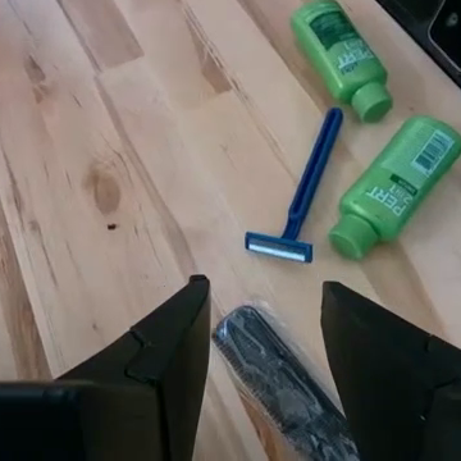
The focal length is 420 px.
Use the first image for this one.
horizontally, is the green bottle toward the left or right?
right

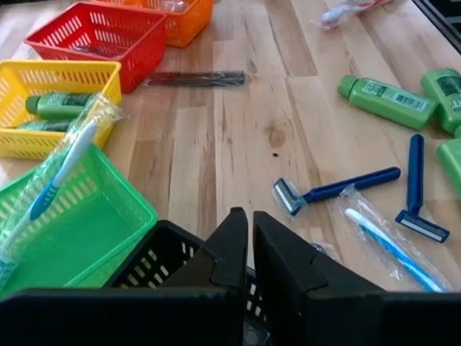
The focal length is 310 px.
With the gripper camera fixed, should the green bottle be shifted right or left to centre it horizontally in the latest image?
left

